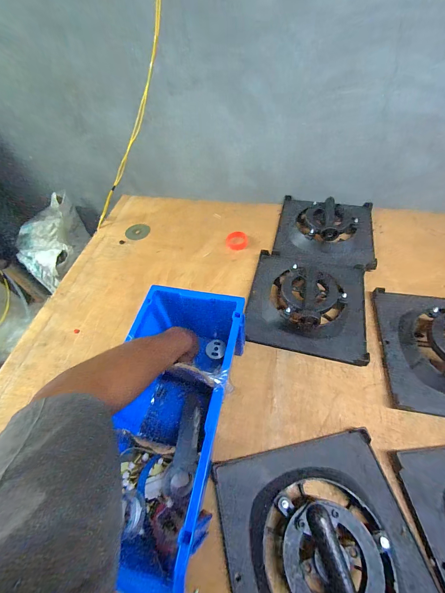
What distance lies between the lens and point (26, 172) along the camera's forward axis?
3.432ft

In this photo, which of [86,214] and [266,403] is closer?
[266,403]

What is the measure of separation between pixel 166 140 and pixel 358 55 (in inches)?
22.83

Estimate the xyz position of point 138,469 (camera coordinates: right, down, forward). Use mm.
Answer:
(-156, 321, 477)

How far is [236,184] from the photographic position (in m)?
0.94

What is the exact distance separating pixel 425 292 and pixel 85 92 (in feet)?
3.94

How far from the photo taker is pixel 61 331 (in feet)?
2.27

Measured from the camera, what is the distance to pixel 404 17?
556mm

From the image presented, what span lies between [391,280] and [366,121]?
0.45 metres

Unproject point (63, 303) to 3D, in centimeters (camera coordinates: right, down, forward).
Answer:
(-46.4, 2.2, 74.9)

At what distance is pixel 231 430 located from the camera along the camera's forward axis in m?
0.53

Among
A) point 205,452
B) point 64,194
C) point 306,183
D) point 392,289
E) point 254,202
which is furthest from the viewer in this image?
point 64,194

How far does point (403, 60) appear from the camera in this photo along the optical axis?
60.5 cm

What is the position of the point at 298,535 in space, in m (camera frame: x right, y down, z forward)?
(0.112, 0.353, 0.379)

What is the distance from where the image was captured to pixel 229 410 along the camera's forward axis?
54.8cm

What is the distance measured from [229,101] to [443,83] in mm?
537

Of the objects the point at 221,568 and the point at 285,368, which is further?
the point at 285,368

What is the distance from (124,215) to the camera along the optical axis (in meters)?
0.97

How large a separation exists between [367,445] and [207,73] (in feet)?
3.24

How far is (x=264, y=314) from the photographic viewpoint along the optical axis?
0.66m

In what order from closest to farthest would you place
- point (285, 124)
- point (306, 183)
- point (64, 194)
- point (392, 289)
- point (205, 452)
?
point (205, 452) < point (392, 289) < point (285, 124) < point (306, 183) < point (64, 194)

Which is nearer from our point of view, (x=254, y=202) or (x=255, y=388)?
(x=255, y=388)

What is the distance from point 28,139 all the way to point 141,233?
0.56 meters
